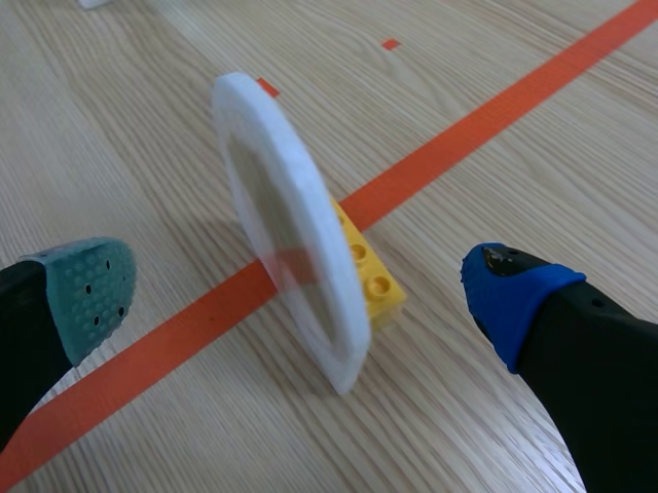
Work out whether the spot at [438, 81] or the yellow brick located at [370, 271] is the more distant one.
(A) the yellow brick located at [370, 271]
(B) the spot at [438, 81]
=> (B) the spot at [438, 81]
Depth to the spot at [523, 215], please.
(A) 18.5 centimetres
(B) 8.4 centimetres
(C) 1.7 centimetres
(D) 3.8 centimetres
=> (A) 18.5 centimetres
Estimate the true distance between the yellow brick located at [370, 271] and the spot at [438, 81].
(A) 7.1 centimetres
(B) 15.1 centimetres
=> (B) 15.1 centimetres
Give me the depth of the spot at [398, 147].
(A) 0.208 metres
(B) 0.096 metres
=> (A) 0.208 metres
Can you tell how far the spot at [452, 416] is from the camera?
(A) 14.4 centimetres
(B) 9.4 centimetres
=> (A) 14.4 centimetres
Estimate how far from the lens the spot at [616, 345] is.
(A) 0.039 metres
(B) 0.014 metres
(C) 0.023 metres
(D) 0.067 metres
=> (D) 0.067 metres
